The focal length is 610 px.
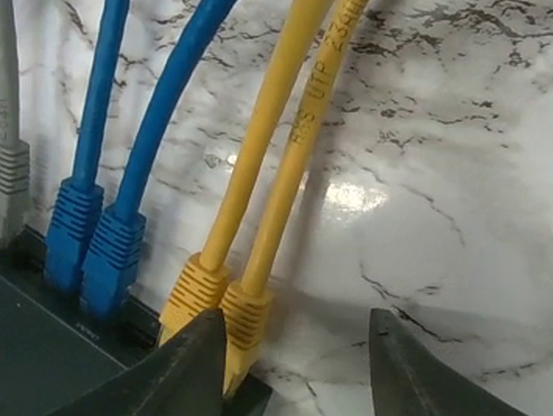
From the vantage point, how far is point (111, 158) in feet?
0.603

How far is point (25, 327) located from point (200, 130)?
8.0 centimetres

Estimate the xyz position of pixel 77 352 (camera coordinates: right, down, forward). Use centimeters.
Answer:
(-5.6, 4.1, 17.4)

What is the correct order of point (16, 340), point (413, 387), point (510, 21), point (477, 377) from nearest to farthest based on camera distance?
point (413, 387)
point (510, 21)
point (477, 377)
point (16, 340)

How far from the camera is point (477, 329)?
139 millimetres

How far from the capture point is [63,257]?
0.590ft

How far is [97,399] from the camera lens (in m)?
0.092

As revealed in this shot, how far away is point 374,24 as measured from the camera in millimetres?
135

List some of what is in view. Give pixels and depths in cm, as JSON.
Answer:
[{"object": "grey plug", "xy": [5, 184], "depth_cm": 18.5}]

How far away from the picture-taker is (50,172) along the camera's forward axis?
0.651ft

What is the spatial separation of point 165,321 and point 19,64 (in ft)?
0.303

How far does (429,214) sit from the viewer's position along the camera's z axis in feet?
0.455

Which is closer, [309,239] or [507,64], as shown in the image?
[507,64]

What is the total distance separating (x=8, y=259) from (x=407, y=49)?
5.29 inches

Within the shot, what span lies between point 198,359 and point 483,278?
2.62 inches

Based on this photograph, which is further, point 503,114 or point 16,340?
point 16,340

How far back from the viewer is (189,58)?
13.3 cm

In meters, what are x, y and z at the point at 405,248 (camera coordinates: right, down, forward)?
(0.031, 0.010, 0.144)
